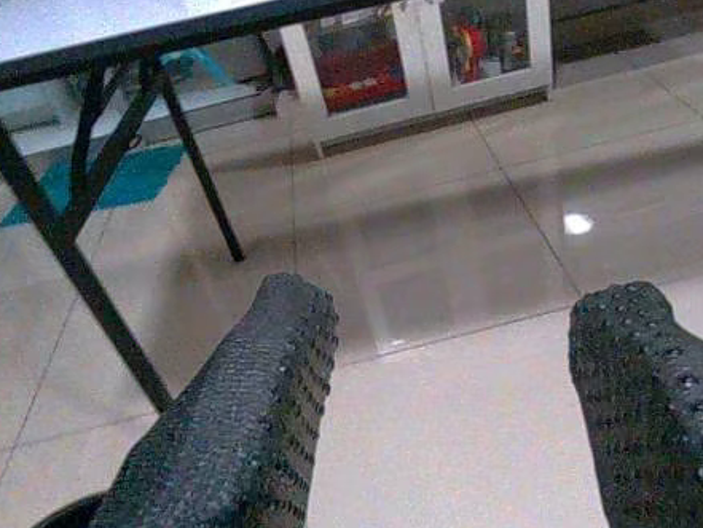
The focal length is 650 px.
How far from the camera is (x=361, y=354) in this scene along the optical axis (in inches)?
48.34

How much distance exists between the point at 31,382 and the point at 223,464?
1.504 metres

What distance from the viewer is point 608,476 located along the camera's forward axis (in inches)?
3.48

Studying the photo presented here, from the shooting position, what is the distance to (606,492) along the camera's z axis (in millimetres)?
89

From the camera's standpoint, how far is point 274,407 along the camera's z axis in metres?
0.070

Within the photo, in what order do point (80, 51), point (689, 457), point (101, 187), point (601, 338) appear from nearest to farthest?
1. point (689, 457)
2. point (601, 338)
3. point (80, 51)
4. point (101, 187)

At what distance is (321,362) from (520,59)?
71.04 inches

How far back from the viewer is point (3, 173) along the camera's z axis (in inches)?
31.75

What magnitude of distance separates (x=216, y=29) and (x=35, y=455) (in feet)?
3.005

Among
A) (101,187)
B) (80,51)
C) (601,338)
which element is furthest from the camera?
(101,187)

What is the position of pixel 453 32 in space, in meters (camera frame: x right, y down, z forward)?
(0.271, -0.615, 1.691)

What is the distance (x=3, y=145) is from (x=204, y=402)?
2.761 feet

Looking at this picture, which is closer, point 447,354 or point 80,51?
point 80,51

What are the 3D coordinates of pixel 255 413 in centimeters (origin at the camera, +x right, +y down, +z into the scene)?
(-1.0, 1.5, 6.8)

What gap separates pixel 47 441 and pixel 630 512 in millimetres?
1350

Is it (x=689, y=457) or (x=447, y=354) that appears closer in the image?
(x=689, y=457)

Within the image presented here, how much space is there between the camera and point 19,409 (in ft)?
4.408

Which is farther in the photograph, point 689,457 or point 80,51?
point 80,51

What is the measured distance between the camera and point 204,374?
0.075m

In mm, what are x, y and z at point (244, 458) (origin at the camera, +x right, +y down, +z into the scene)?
(-10, 19, 64)

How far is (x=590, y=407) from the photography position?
9.8cm

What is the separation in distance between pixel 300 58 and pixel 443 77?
38.8 centimetres

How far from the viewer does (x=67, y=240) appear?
88.4 centimetres
